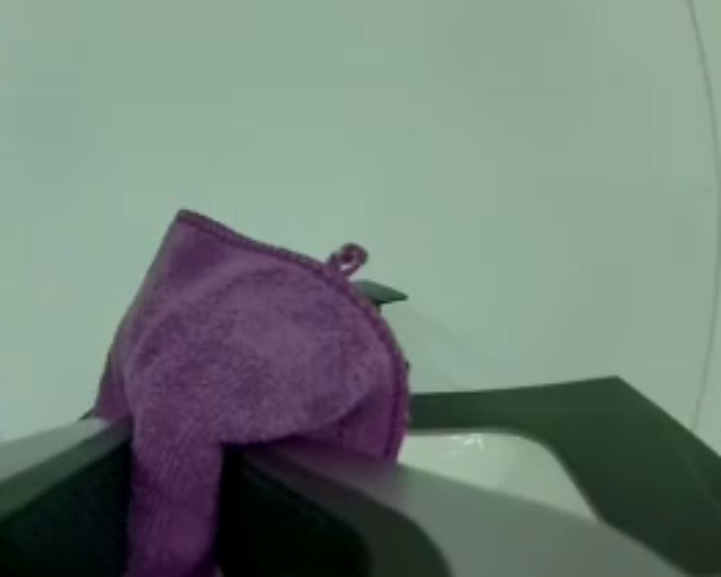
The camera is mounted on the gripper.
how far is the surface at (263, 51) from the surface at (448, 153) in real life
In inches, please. It comes to 11.8 in.
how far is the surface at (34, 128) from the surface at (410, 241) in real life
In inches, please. It comes to 25.9 in.
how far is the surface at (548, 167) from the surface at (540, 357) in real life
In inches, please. It comes to 10.7 in.
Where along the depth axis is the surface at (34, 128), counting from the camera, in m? Depth: 0.533 m.
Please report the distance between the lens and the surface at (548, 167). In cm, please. 60.5 cm.
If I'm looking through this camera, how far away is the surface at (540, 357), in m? The surface at (540, 357) sits about 0.677 m away.
